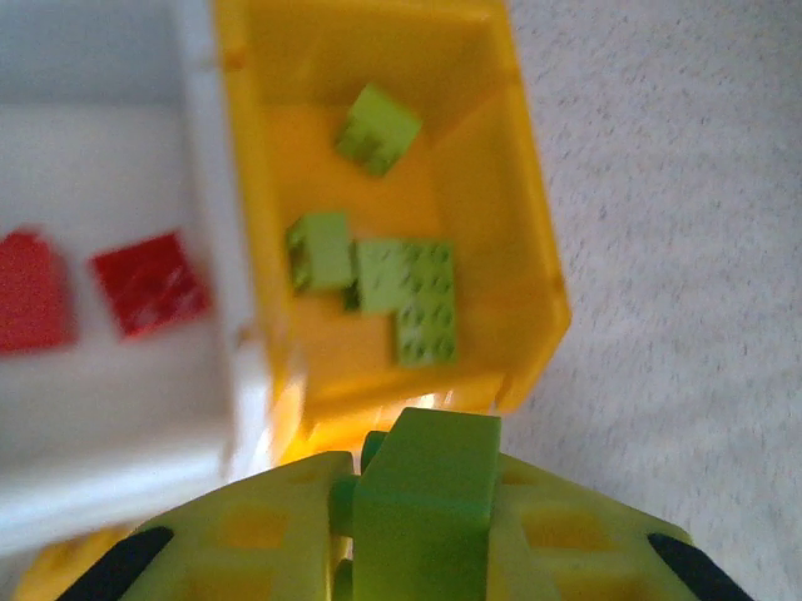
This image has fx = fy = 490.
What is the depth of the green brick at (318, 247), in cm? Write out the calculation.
Actual size ≈ 3.3 cm
Endpoints: (315, 213), (323, 290)
Apparent size = sqrt((323 - 315)^2 + (290 - 213)^2) = 77 px
Depth = focal length * actual size / apparent size = 490 * 3.3 / 77 = 21.0 cm
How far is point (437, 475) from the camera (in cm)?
7.5
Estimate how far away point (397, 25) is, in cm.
19.3
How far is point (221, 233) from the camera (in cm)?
15.1
